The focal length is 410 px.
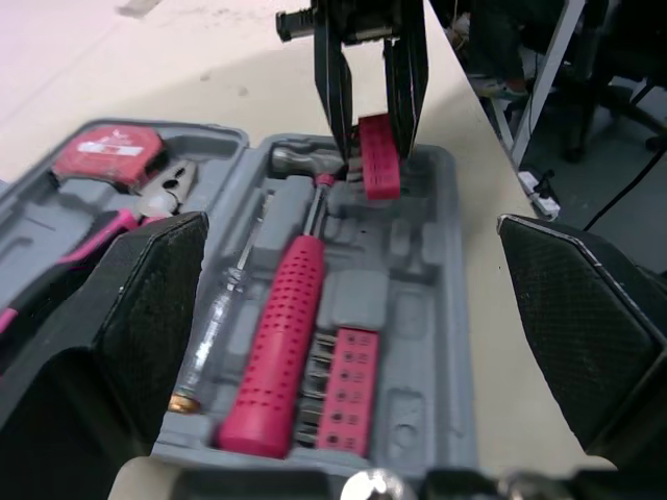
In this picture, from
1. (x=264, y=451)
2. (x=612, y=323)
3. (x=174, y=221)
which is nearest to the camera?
(x=612, y=323)

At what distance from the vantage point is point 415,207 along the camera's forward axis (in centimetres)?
22.0

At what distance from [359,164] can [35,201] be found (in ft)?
0.636

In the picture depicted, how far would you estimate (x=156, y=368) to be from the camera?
69mm

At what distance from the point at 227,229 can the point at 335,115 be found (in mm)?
75

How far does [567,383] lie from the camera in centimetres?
7.2

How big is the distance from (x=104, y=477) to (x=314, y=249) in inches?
5.18

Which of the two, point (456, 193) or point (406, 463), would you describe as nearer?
point (406, 463)

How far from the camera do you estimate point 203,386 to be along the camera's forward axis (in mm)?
146

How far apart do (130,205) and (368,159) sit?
5.24 inches

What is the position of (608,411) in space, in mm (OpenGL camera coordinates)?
(42, -26, -63)

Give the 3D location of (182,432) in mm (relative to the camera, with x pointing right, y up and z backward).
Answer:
(-48, -58, -127)

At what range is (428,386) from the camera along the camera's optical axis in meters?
0.146

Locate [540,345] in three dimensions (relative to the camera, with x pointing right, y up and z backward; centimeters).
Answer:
(4.1, -1.9, -8.1)

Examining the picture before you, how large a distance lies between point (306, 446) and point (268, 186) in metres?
0.150

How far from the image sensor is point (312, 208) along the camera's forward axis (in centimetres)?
21.3

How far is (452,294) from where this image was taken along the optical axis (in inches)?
6.64

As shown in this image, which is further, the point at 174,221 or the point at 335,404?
the point at 335,404

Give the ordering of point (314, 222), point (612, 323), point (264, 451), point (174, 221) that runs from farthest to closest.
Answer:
point (314, 222) → point (264, 451) → point (174, 221) → point (612, 323)

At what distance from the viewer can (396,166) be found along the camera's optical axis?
183 millimetres

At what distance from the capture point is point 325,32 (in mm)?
190

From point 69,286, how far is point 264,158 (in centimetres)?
12.4

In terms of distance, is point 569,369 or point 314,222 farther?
point 314,222
